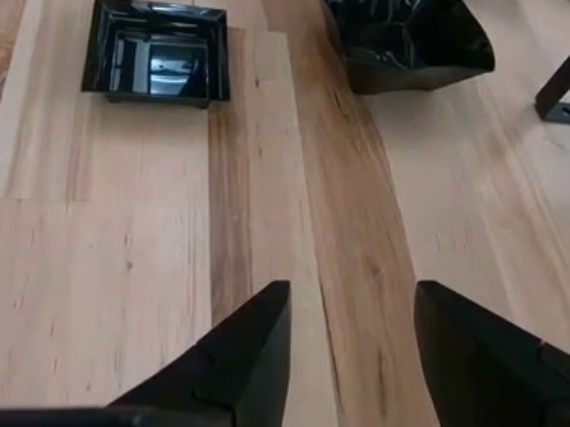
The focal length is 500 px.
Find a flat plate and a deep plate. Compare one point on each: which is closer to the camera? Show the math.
Flat plate: pixel (157, 50), depth ~ 23.5 cm
Deep plate: pixel (402, 17), depth ~ 29.1 cm
Comparison: 23.5 < 29.1
Closer to the camera: flat plate
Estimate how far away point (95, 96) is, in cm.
22.4
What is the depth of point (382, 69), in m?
0.238
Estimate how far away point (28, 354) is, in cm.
16.4
